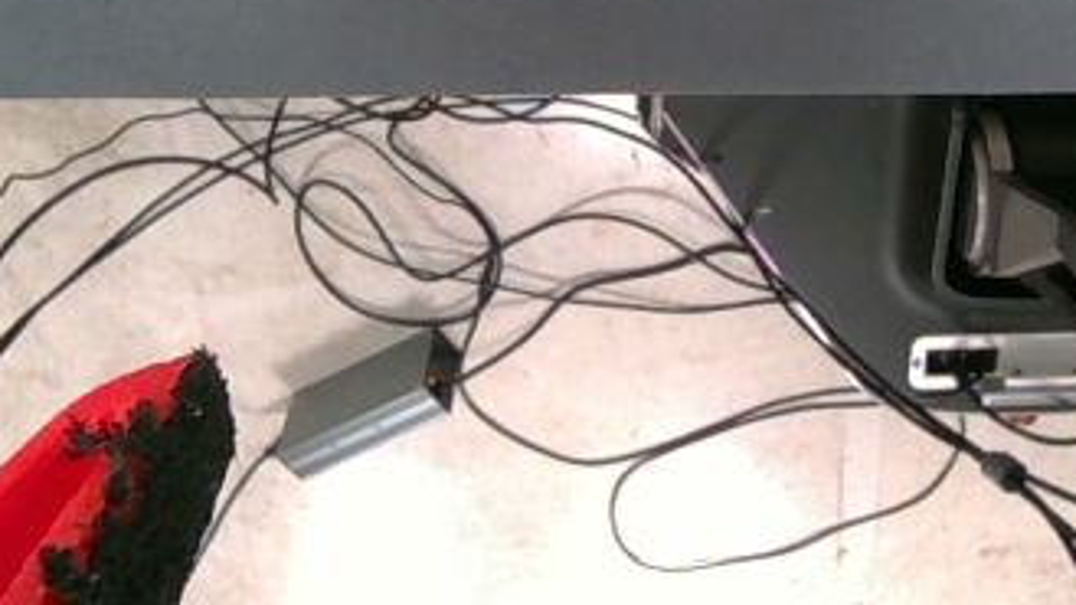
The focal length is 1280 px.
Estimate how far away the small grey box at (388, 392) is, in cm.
151.7
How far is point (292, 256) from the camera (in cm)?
142.4
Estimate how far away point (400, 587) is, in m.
1.729
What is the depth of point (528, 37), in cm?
24.6
